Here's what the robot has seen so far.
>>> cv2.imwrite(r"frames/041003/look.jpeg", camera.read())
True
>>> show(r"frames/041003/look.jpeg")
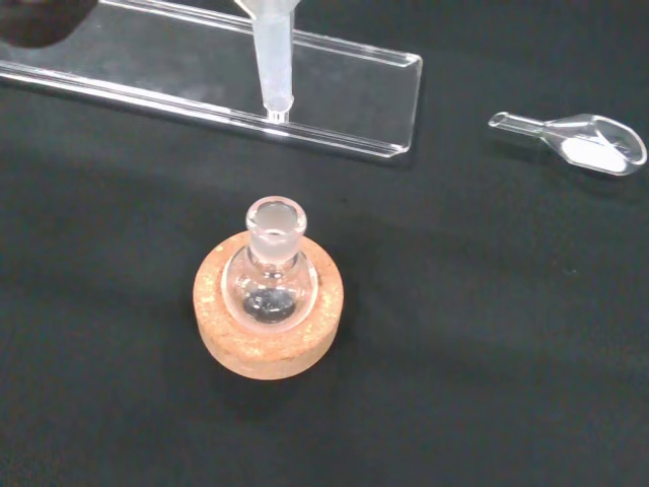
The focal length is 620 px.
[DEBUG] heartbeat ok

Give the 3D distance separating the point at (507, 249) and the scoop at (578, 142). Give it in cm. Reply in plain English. The distance of the point at (507, 249) from the scoop at (578, 142) is about 10.0 cm.
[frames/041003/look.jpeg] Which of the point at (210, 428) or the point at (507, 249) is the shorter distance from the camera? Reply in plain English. Of the point at (210, 428) and the point at (507, 249), the lower depth value goes to the point at (210, 428).
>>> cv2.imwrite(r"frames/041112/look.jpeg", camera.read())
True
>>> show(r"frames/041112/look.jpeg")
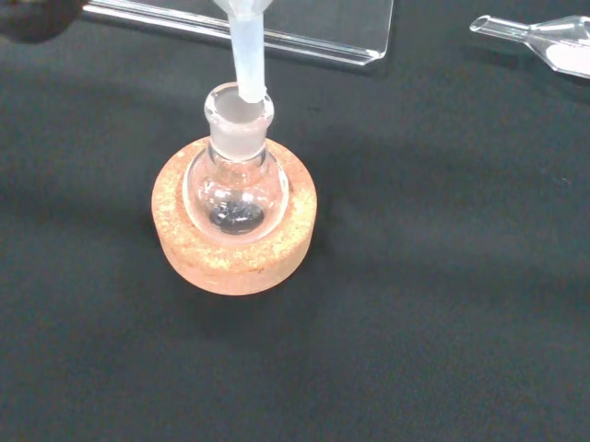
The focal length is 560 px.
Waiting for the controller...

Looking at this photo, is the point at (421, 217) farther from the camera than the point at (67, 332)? yes
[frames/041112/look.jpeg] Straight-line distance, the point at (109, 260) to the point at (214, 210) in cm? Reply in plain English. Straight-line distance, the point at (109, 260) to the point at (214, 210): 6.3 cm.
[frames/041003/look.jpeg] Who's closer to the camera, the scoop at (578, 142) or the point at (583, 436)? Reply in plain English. Weighing the scoop at (578, 142) against the point at (583, 436) for camera distance, the nearer is the point at (583, 436).
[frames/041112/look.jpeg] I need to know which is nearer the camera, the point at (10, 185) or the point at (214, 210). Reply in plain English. Weighing the point at (10, 185) against the point at (214, 210) for camera distance, the nearer is the point at (214, 210).
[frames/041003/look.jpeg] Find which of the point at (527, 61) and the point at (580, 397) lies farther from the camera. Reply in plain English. Out of the point at (527, 61) and the point at (580, 397), the one further from the camera is the point at (527, 61).
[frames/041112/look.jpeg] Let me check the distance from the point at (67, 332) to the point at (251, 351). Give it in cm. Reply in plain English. The distance from the point at (67, 332) to the point at (251, 351) is 8.2 cm.
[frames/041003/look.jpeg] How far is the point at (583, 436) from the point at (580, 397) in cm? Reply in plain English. The real-world distance between the point at (583, 436) and the point at (580, 397) is approximately 2.1 cm.
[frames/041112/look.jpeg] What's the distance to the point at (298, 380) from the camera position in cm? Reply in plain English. Relative to the camera, the point at (298, 380) sits at a depth of 25.3 cm.
